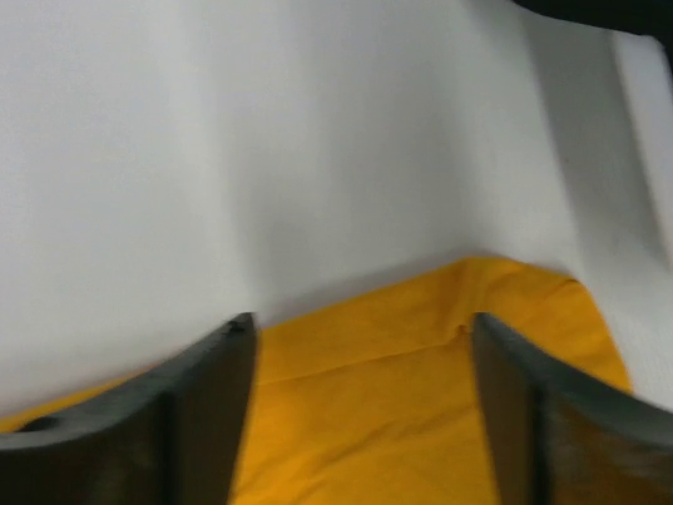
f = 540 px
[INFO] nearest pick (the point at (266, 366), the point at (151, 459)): The point at (151, 459).
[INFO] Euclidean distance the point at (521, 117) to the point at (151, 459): 26 centimetres.
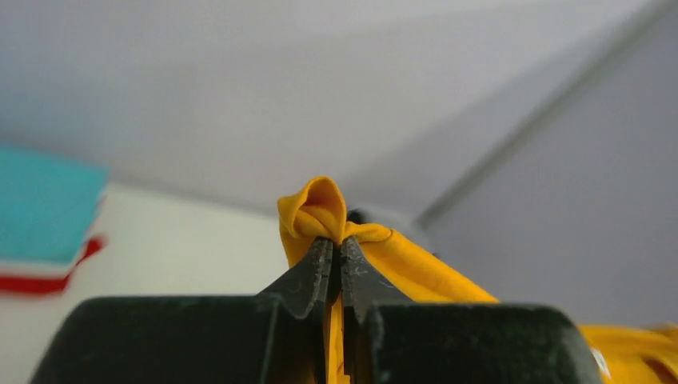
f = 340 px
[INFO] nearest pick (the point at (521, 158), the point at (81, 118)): The point at (81, 118).
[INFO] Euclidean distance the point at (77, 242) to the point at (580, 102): 108 centimetres.
